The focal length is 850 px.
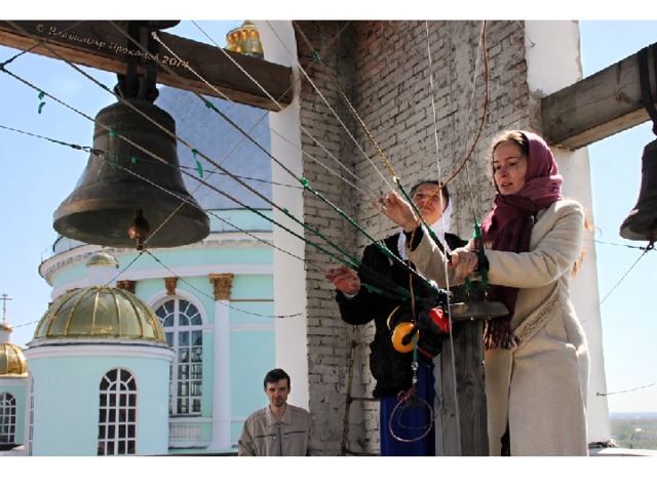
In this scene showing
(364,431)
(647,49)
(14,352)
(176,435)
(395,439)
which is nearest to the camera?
(395,439)

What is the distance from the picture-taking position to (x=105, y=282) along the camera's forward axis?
1820cm

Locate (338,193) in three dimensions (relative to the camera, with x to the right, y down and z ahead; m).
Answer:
(0.07, -0.39, 6.21)

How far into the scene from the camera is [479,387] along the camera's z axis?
7.76ft

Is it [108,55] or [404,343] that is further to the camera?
[108,55]

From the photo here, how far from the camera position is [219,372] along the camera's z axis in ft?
63.8

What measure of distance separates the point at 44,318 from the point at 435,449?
14437 mm

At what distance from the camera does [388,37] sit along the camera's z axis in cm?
615

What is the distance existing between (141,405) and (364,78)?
37.6 feet

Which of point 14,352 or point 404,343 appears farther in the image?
point 14,352

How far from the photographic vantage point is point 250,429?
4465mm

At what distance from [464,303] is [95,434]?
14.6 metres

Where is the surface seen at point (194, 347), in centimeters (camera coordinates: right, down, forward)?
(-317, 242, 2005)

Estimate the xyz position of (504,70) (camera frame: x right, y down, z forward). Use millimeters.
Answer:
(1030, -1030, 4953)

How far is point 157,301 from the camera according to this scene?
2014 centimetres

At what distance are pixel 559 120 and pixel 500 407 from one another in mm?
2556

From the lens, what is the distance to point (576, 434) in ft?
7.62

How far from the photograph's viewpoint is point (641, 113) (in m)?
4.20

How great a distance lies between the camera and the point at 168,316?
20.3m

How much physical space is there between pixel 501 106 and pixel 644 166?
1.13 metres

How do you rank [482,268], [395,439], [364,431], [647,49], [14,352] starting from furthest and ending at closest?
[14,352], [364,431], [647,49], [395,439], [482,268]

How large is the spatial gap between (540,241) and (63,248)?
66.6ft

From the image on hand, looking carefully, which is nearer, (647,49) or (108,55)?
(647,49)
